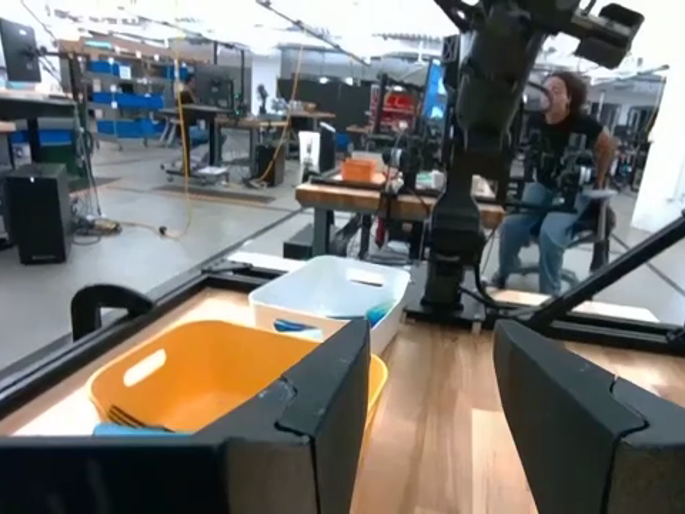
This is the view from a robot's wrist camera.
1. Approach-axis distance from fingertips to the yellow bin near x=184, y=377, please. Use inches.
About 10.6 inches
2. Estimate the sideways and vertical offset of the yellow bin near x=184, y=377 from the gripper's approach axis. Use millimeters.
Left: 207 millimeters, down: 193 millimeters
